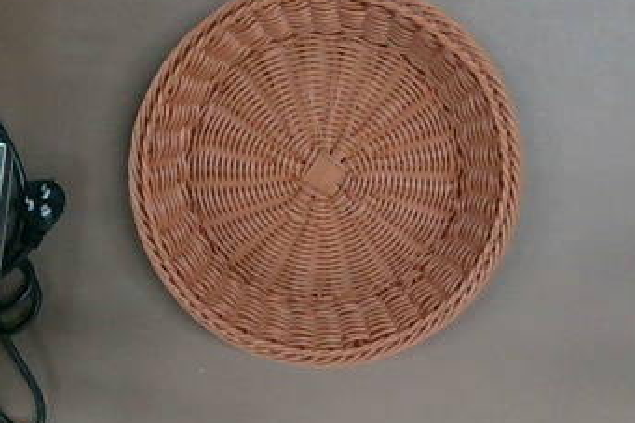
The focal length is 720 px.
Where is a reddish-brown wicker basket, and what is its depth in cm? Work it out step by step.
Location: (326, 138)
Endpoints: (131, 170), (520, 170)
Apparent size = 520 - 131 = 389 px
Physical size ~ 29.0 cm
Distance = focal length * physical size / apparent size = 720 * 29.0 / 389 = 53.7 cm
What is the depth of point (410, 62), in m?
0.555
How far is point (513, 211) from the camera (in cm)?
54.4
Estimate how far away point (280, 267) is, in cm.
59.5
